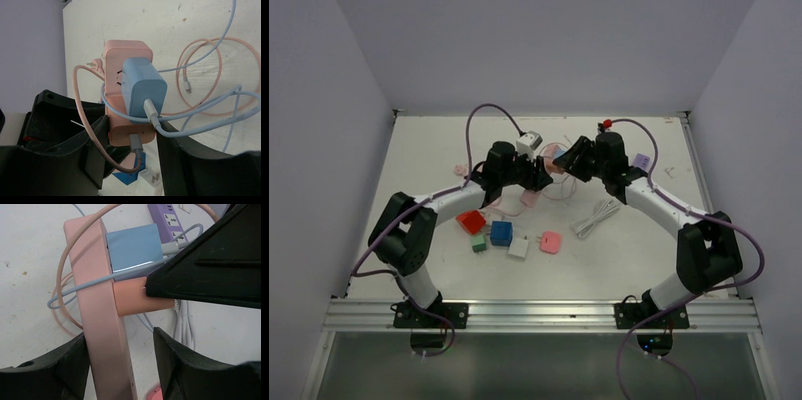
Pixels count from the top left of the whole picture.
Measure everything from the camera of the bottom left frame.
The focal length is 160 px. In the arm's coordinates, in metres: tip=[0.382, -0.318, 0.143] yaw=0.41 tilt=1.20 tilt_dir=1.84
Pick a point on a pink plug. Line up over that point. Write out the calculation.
Pink plug: pixel (130, 300)
Spot straight below the gripper: (100, 342)
Gap right in the image ~ -0.009 m, after correcting for the viewing angle (in raw pixels, the point is right of the landing spot)
Gap up in the image ~ 0.014 m
Image right, in the arm's axes = (cos(yaw), sin(yaw)) = (cos(0.41), sin(0.41)) = (0.917, 0.399)
Image up, in the arm's axes = (-sin(yaw), cos(yaw)) = (-0.399, 0.917)
Move = gap right * image right + gap up * image up = -0.009 * (0.917, 0.399) + 0.014 * (-0.399, 0.917) = (-0.014, 0.009) m
Target = tip + move = (0.382, -0.318) + (-0.014, 0.009) = (0.368, -0.309) m
Distance to move = sqrt((-0.014)**2 + 0.009**2) = 0.017 m
Lined up before the move (within 0.02 m)? 0.017 < 0.02, so yes
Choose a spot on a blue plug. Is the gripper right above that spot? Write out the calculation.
Blue plug: pixel (132, 247)
Spot straight below the gripper: (100, 342)
Gap right in the image ~ -0.010 m, after correcting for the viewing angle (in raw pixels, the point is right of the landing spot)
Gap up in the image ~ 0.055 m
Image right, in the arm's axes = (cos(yaw), sin(yaw)) = (cos(0.41), sin(0.41)) = (0.917, 0.399)
Image up, in the arm's axes = (-sin(yaw), cos(yaw)) = (-0.399, 0.917)
Move = gap right * image right + gap up * image up = -0.010 * (0.917, 0.399) + 0.055 * (-0.399, 0.917) = (-0.031, 0.046) m
Target = tip + move = (0.382, -0.318) + (-0.031, 0.046) = (0.351, -0.272) m
Distance to move = sqrt((-0.031)**2 + 0.046**2) = 0.055 m
Lined up (within 0.02 m)? 0.055 >= 0.02, so no
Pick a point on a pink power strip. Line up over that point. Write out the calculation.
Pink power strip: pixel (91, 277)
Spot straight below the gripper: (100, 342)
Gap right in the image ~ -0.037 m
Gap up in the image ~ 0.028 m
Image right, in the arm's axes = (cos(yaw), sin(yaw)) = (cos(0.41), sin(0.41)) = (0.917, 0.399)
Image up, in the arm's axes = (-sin(yaw), cos(yaw)) = (-0.399, 0.917)
Move = gap right * image right + gap up * image up = -0.037 * (0.917, 0.399) + 0.028 * (-0.399, 0.917) = (-0.045, 0.011) m
Target = tip + move = (0.382, -0.318) + (-0.045, 0.011) = (0.337, -0.307) m
Distance to move = sqrt((-0.045)**2 + 0.011**2) = 0.046 m
Lined up before the move (within 0.02 m)? 0.046 >= 0.02, so no
